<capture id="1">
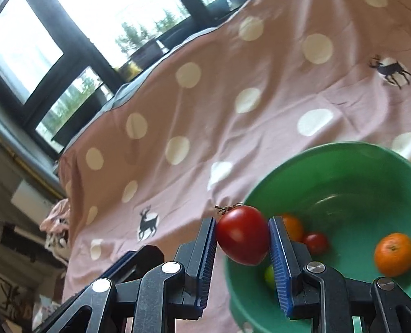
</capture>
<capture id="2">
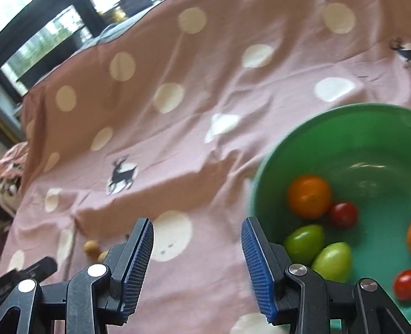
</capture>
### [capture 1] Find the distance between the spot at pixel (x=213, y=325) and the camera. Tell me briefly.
Around 0.249 m.

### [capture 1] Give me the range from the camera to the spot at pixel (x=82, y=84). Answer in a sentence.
That's 1.175 m.

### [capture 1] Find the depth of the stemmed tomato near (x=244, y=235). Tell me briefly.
Roughly 0.107 m from the viewpoint.

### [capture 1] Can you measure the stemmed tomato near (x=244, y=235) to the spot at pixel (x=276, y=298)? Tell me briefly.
~0.169 m

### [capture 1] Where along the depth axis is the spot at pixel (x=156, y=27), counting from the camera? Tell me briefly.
About 1.114 m from the camera.

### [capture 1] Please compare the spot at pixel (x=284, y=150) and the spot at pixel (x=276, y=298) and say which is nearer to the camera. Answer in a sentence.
I'd say the spot at pixel (x=276, y=298).

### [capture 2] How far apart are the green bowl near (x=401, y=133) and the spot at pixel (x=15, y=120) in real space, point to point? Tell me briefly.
Around 1.424 m.

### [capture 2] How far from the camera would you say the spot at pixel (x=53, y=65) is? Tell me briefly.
Depth: 1.089 m.

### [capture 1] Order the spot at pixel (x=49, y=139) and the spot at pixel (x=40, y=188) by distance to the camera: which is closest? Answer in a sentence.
I'd say the spot at pixel (x=40, y=188).

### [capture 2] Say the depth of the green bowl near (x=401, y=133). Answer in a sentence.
The green bowl near (x=401, y=133) sits about 0.189 m away.

